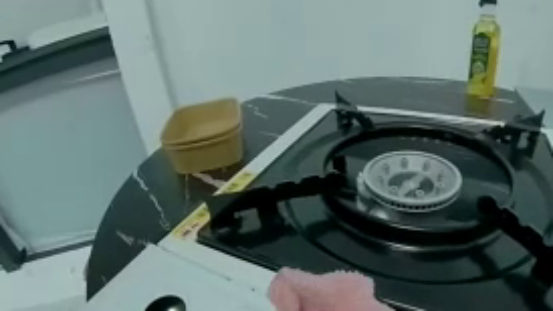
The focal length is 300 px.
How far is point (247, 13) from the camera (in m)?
0.819
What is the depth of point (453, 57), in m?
0.977
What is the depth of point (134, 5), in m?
0.677
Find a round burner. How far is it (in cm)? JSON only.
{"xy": [408, 180], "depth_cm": 21.5}
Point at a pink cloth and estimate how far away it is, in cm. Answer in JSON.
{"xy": [340, 301], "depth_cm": 11.1}
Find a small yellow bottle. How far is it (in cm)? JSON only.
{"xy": [485, 51], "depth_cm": 51.8}
